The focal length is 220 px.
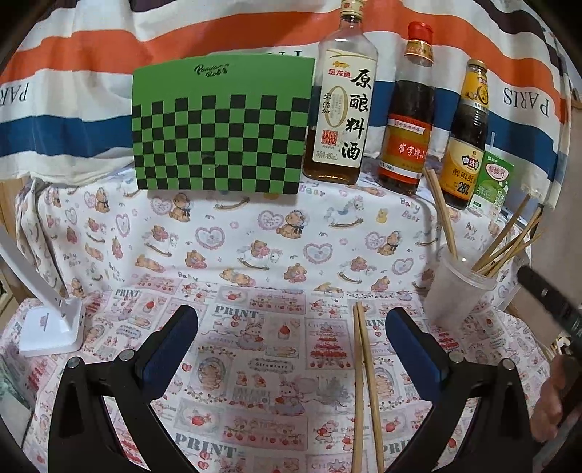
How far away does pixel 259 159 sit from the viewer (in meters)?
0.19

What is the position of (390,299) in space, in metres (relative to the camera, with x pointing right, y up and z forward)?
(0.151, -0.085, 0.302)

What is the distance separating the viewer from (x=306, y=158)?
0.25 m

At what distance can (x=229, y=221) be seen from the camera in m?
0.24

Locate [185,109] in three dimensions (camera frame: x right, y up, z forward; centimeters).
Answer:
(-9.3, 11.9, 15.8)

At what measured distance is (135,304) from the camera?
0.24 m

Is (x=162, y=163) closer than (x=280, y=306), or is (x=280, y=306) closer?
(x=162, y=163)

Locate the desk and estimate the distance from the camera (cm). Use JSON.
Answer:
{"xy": [255, 233], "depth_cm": 25.6}

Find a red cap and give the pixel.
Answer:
[420,32]

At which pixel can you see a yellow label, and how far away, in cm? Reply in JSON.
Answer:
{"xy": [461, 170], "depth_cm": 23.7}

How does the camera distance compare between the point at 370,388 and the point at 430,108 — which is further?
the point at 430,108

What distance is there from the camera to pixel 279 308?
10.75 inches

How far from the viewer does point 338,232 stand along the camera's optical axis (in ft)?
0.86

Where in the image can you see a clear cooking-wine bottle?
(342,106)

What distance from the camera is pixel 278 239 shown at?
264mm

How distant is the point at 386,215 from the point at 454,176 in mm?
138

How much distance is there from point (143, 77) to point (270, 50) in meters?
0.20

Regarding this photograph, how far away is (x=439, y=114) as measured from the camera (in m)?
0.23

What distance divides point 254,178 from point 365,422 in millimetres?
254

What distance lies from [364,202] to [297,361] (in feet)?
0.62

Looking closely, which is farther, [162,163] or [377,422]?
[162,163]
